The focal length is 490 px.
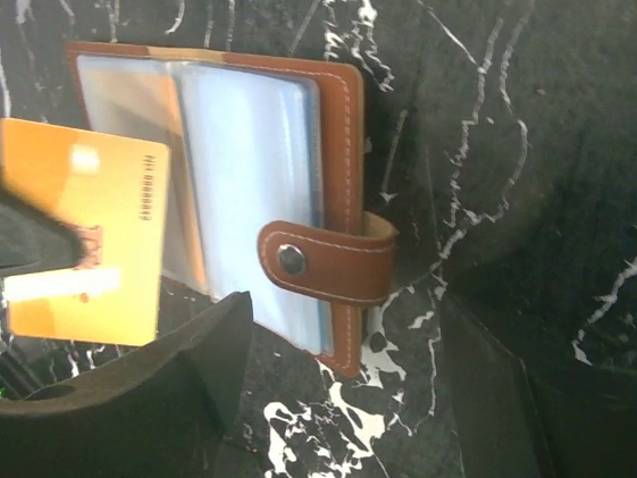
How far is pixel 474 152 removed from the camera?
0.422 feet

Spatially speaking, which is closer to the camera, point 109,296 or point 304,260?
point 304,260

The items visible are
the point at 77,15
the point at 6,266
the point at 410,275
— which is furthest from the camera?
the point at 77,15

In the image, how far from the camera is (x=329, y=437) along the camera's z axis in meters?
0.215

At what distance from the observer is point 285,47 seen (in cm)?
15.5

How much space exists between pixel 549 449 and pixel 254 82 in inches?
4.65

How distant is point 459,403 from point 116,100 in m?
0.171

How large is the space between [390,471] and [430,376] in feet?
0.191

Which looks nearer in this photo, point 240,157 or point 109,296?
point 240,157

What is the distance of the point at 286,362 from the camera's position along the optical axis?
0.703ft

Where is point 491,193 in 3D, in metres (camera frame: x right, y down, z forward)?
(0.047, -0.012, 0.130)

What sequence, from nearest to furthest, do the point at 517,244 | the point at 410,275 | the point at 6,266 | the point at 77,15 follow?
the point at 517,244, the point at 410,275, the point at 6,266, the point at 77,15

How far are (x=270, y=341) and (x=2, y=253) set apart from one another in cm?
10.5

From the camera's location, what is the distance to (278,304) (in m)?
0.175

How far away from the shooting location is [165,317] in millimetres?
267

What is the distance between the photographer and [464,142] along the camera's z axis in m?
0.129

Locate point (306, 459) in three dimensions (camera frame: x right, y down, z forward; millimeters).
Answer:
(-6, 104, 233)

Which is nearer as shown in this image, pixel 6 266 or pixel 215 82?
pixel 215 82

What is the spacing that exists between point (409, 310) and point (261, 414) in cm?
11.8

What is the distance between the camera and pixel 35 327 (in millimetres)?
197

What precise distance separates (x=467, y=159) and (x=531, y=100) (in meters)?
0.023

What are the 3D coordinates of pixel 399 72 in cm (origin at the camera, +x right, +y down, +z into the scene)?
(2.2, -4.6, 13.4)

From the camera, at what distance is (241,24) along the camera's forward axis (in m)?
0.162
